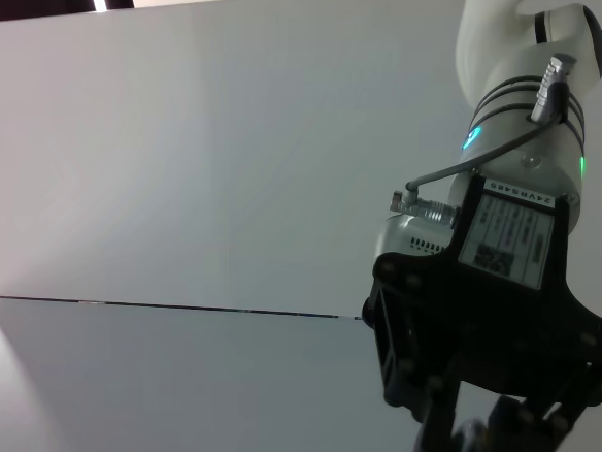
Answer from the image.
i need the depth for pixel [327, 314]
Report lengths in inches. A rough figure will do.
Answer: I'd say 32 in.
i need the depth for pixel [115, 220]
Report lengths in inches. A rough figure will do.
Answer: I'd say 34 in.
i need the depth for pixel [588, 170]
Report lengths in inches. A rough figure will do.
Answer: I'd say 26 in.
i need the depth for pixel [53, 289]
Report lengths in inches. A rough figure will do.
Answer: I'd say 37 in.
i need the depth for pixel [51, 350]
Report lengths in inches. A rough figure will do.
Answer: I'd say 33 in.
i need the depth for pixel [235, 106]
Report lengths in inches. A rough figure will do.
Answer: I'd say 29 in.
